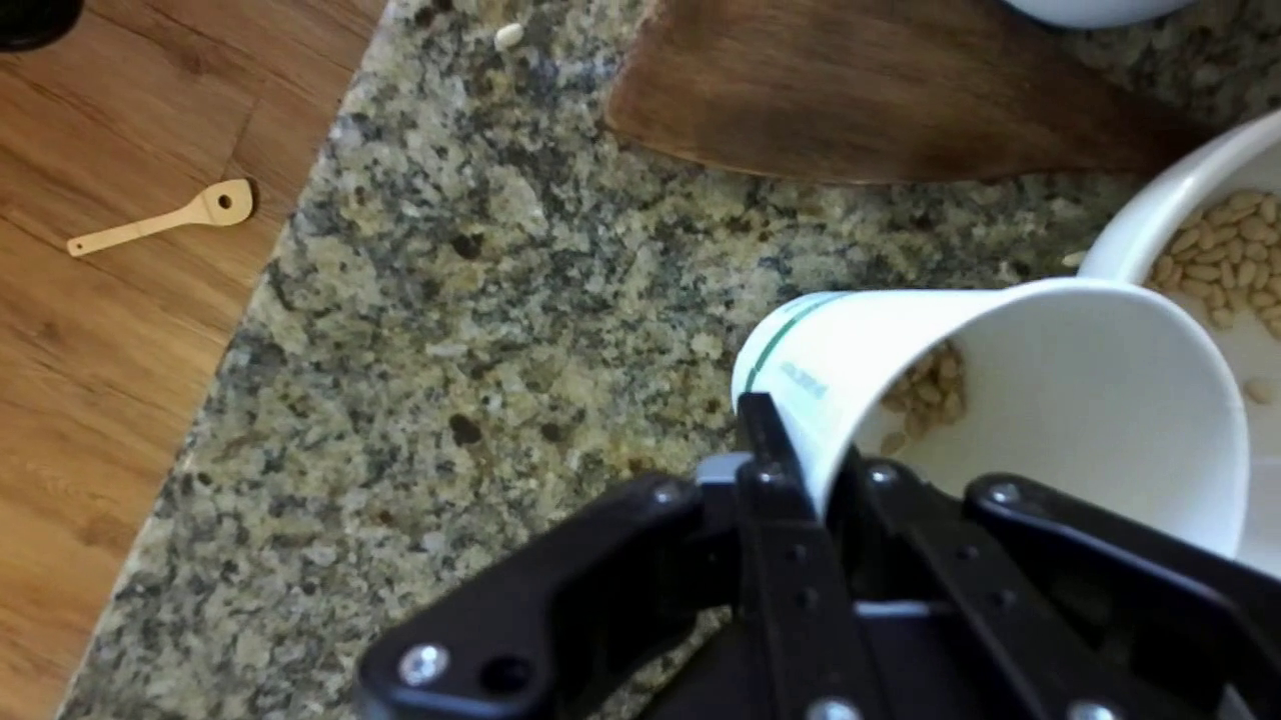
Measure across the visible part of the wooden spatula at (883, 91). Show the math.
Real size ≈ 15.0 cm
Endpoints: (611, 91), (1123, 91)
Size in the image = 1123 - 611 = 512 px
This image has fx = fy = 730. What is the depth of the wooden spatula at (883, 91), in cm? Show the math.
Distance = focal length · real size / size in the image = 730 · 15.0 / 512 = 21.4 cm
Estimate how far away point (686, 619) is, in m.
0.125
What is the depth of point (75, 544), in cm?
123.6
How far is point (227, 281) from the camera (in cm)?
114.3
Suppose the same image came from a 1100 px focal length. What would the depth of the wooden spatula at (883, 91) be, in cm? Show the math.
Distance = focal length · real size / size in the image = 1100 · 15.0 / 512 = 32.2 cm
